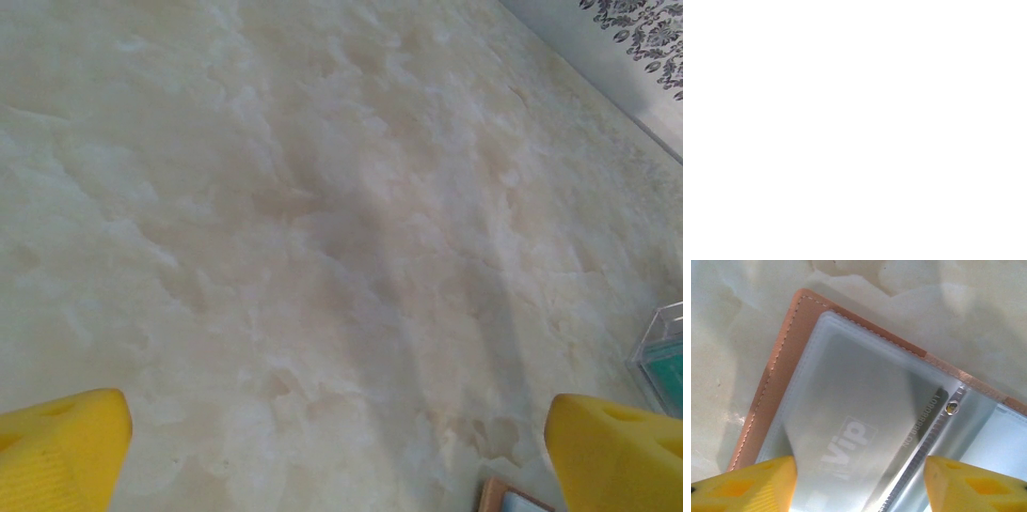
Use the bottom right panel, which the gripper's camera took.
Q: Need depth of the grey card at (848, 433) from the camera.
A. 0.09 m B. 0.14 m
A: A
